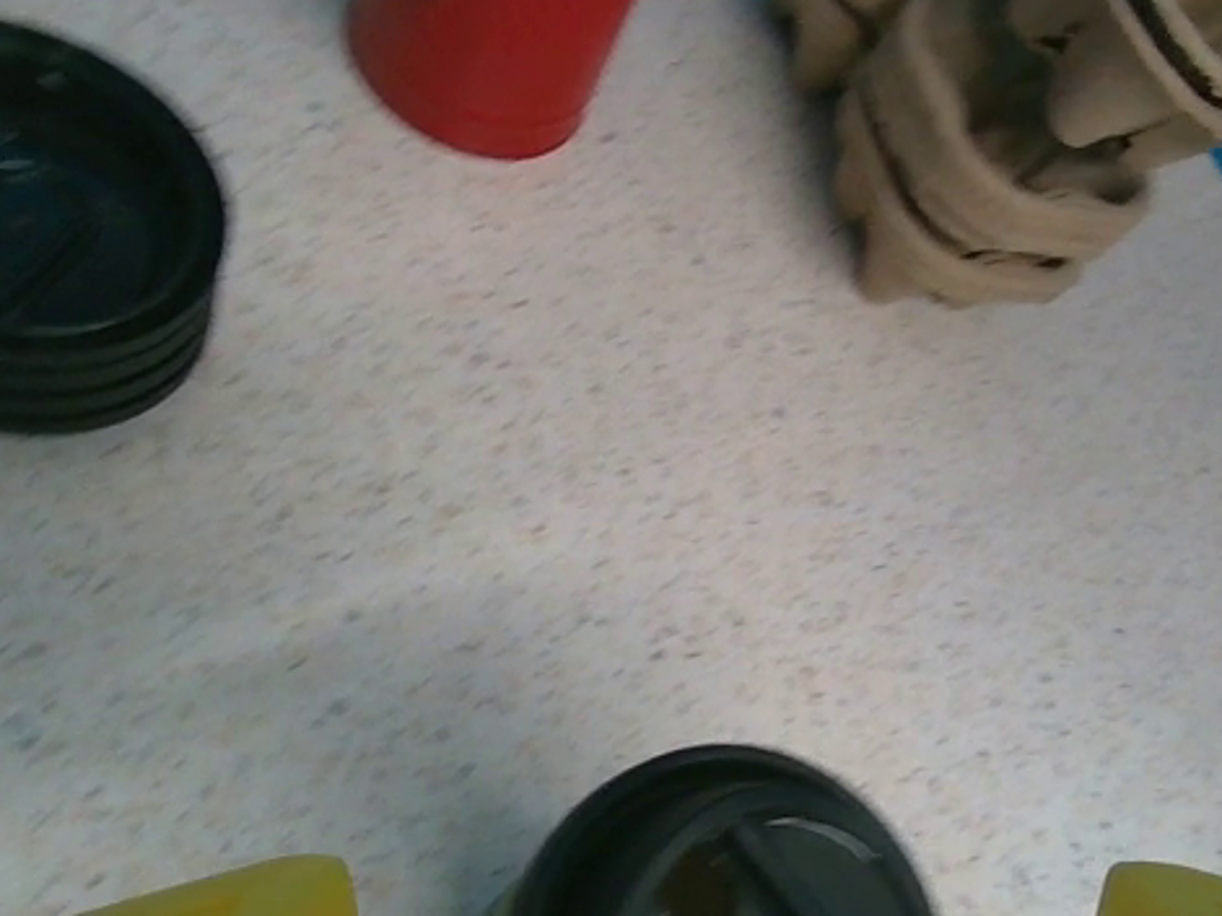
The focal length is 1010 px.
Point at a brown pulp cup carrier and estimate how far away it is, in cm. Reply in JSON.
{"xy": [1158, 22], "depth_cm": 28.9}
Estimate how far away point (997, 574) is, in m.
0.40
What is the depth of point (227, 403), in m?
0.29
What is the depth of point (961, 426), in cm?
41.9
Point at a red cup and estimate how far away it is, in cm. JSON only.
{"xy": [483, 22], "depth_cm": 30.9}
